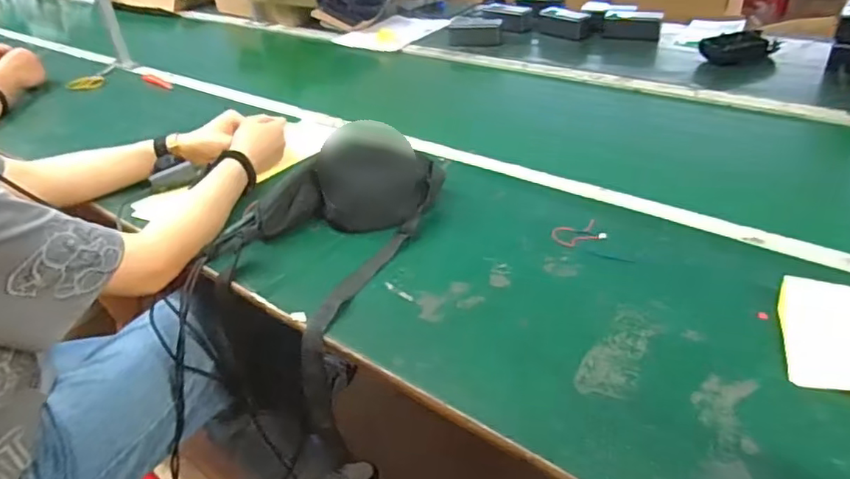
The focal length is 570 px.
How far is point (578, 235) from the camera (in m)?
0.712
